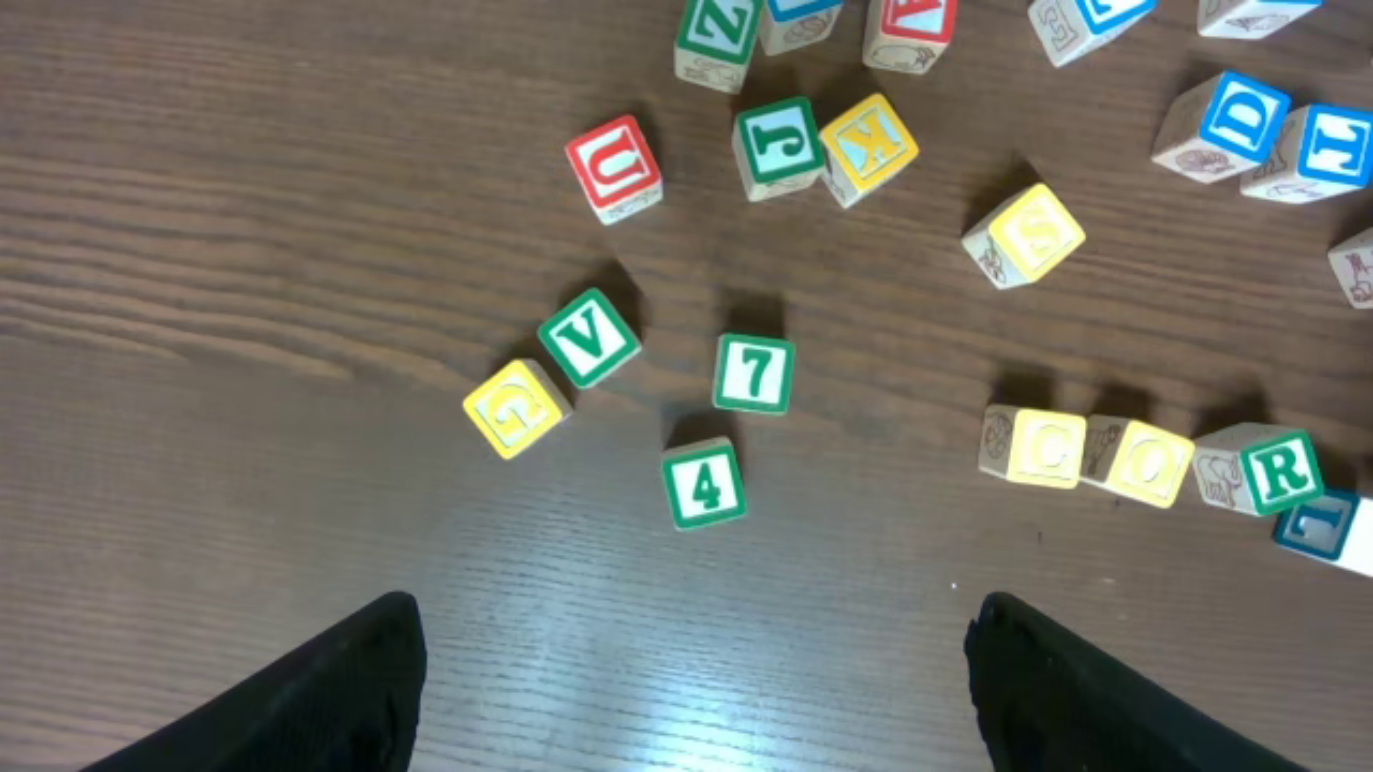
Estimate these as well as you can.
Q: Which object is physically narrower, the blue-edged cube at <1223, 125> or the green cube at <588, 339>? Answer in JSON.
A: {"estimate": "green cube"}
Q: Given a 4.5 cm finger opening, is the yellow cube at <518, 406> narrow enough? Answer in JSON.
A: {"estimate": true}
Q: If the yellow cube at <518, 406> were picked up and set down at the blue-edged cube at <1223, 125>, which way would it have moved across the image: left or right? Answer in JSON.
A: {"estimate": "right"}
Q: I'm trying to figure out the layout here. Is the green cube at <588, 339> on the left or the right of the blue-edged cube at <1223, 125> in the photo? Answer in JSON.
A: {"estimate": "left"}
